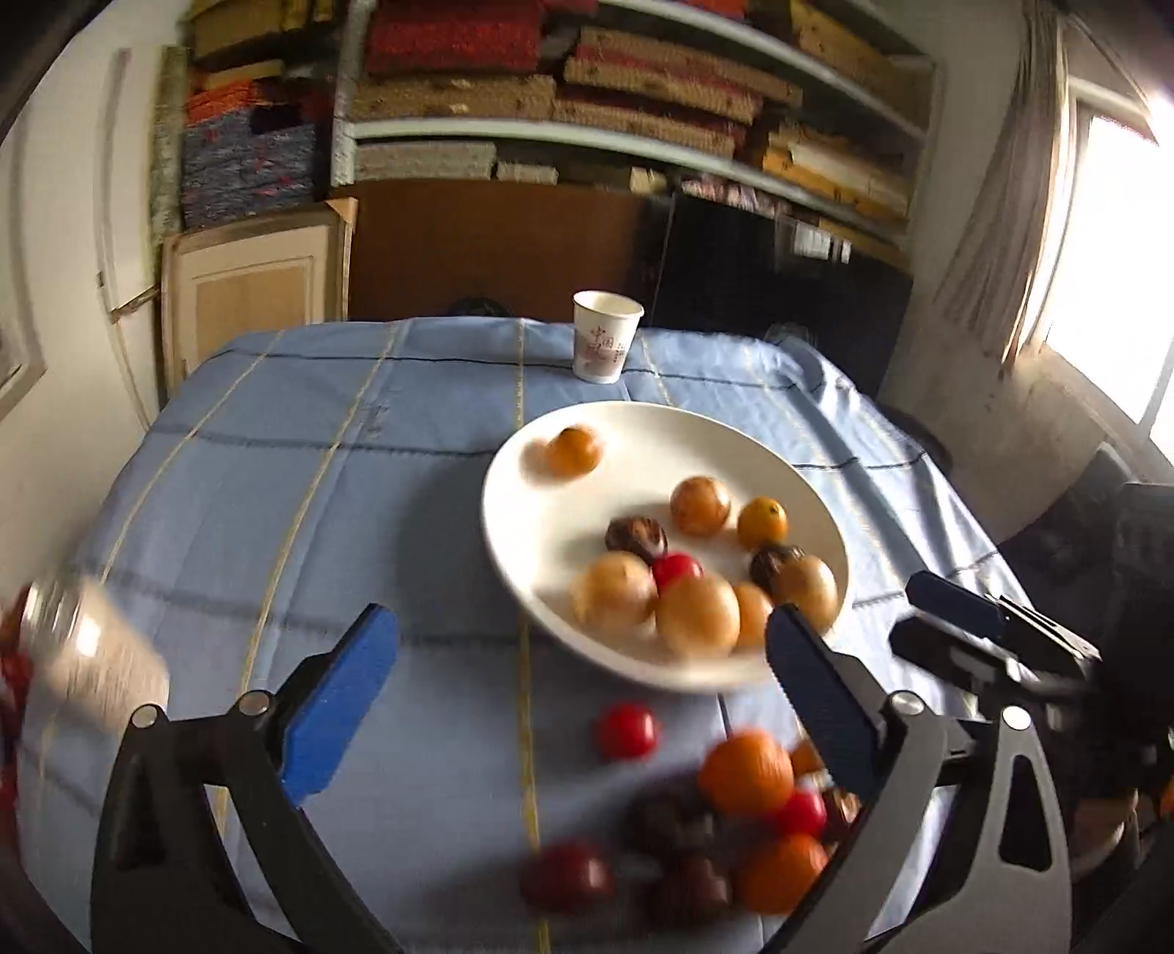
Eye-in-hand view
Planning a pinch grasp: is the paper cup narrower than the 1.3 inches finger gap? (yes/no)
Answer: no
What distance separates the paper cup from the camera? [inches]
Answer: 17 inches
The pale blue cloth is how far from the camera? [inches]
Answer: 6 inches
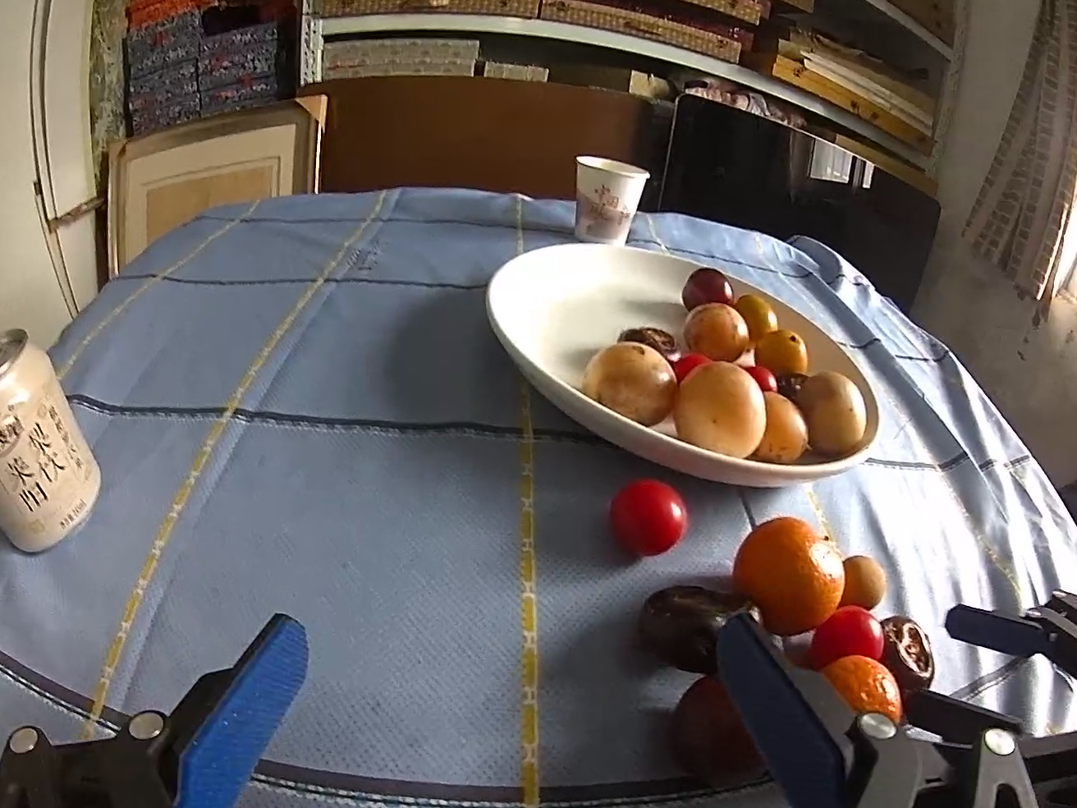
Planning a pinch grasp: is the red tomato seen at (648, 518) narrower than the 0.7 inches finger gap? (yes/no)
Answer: no
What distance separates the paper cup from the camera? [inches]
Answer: 17 inches
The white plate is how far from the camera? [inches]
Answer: 13 inches
